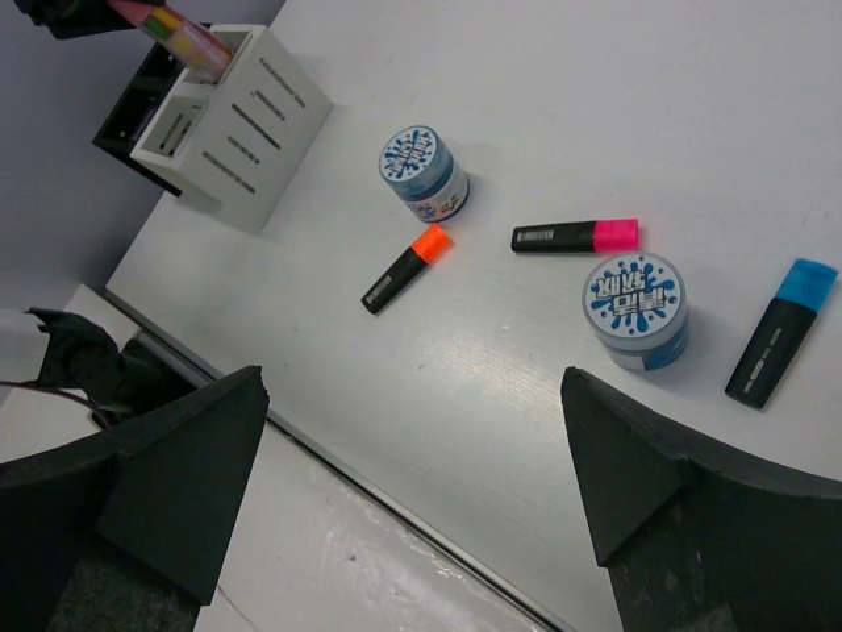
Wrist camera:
[request] Along the gripper's pointing direction, would the pink highlighter at (603, 236) lie beyond a 10 cm advance?
[reply] yes
[request] How much approach distance remains between the fingertips and the orange highlighter at (430, 244)?
[reply] 28.4 cm
[request] does the gripper need to shift left to line up with the pink highlighter at (603, 236)
[reply] no
